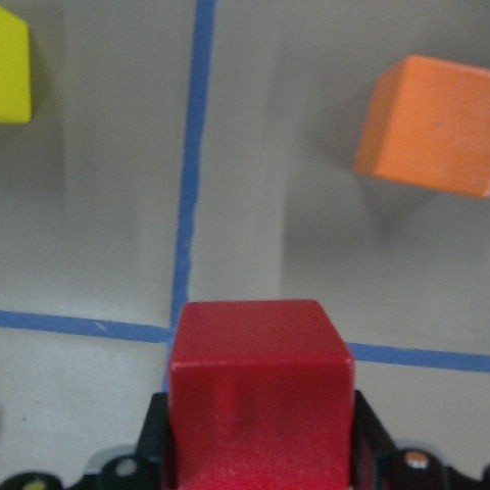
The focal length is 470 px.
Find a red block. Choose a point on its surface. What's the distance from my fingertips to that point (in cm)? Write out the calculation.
Where the fingertips would meet: at (255, 417), depth ≈ 16.0 cm
Red block: at (262, 370), depth ≈ 12.8 cm
Ahead = object depth − fingertip depth = 12.8 − 16.0 = -3.2 cm
Right of the fingertips ≈ -0.1 cm
Down from the fingertips ≈ -2.4 cm
Straight-line distance = √(ahead² + right² + down²) = √((-3.2)² + (-0.1)² + (-2.4)²) = 4.0 cm
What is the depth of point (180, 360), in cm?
13.0
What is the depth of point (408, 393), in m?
0.261
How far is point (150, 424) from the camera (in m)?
0.133
